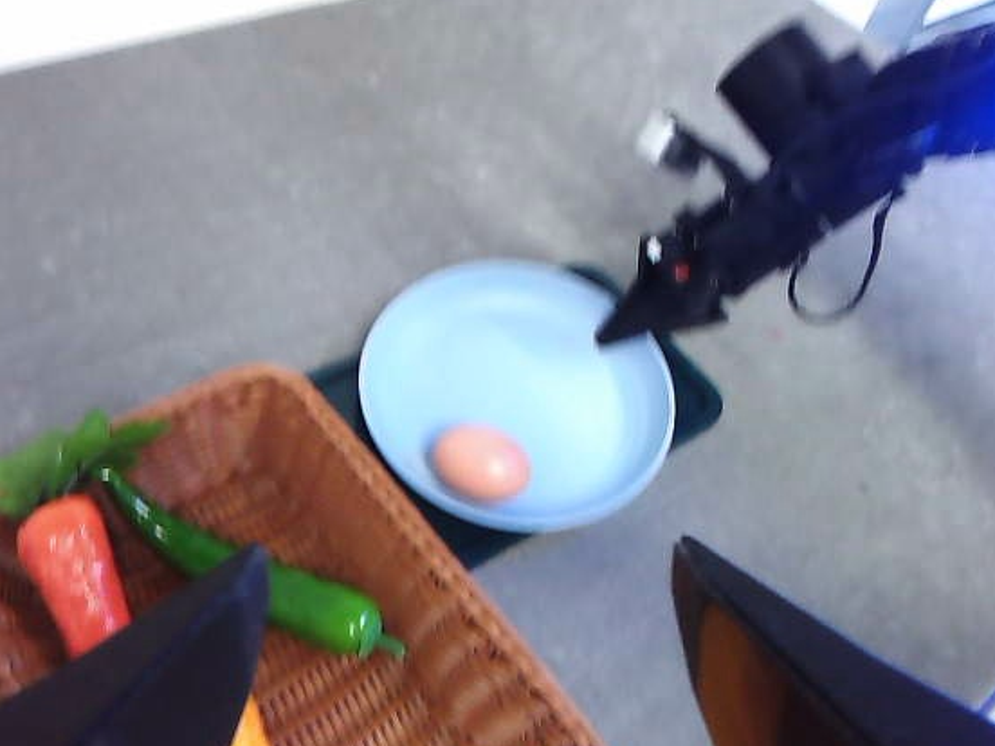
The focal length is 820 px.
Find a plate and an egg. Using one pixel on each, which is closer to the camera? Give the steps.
Plate: pixel (489, 339), depth ≈ 58.2 cm
Egg: pixel (482, 463), depth ≈ 47.6 cm
Compare the depths: 47.6 < 58.2
Answer: egg
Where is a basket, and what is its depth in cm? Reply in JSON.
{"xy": [256, 460], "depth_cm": 47.9}
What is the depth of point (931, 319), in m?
0.68
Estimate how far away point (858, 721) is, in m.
0.08
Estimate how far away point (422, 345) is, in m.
0.56
